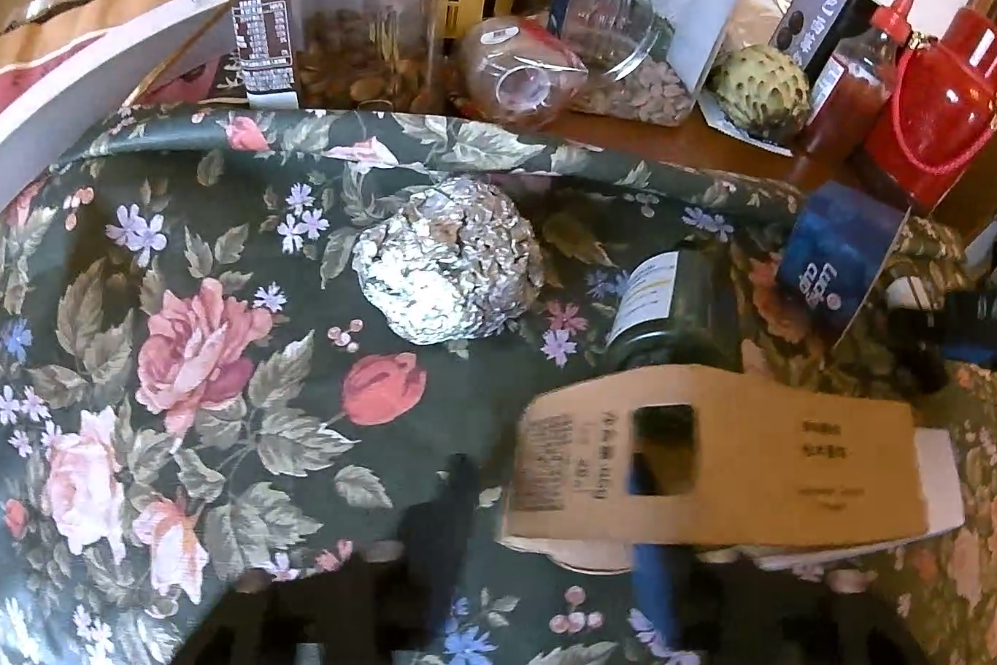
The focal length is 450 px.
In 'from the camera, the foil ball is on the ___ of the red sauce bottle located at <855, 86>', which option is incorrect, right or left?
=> right
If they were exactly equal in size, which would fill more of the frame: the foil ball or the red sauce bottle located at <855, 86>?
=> the foil ball
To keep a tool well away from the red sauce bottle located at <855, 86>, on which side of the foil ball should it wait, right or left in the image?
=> left
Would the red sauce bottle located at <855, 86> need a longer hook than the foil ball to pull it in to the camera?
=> yes
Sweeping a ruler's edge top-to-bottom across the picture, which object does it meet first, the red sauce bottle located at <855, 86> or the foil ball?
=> the red sauce bottle
